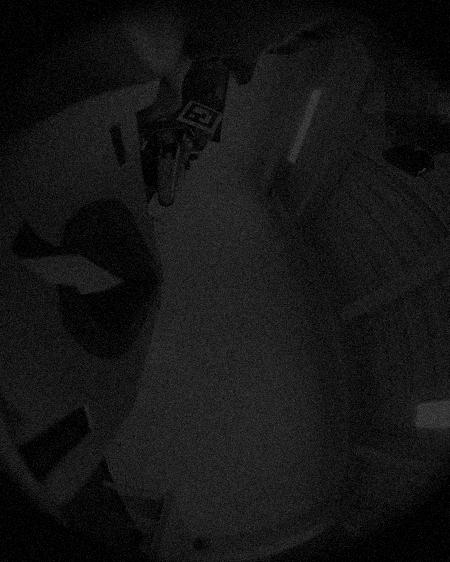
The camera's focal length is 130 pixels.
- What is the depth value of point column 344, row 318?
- 1.1 metres.
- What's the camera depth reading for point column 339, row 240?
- 1.5 metres.
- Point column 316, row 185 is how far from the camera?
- 1.4 metres.
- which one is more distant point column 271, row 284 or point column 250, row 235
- Point column 250, row 235.
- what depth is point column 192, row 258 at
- 1.5 metres.
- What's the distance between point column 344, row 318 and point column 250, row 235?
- 1.6 metres.
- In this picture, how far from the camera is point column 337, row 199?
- 1.4 metres.
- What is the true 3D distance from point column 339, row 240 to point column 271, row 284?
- 1.2 metres.
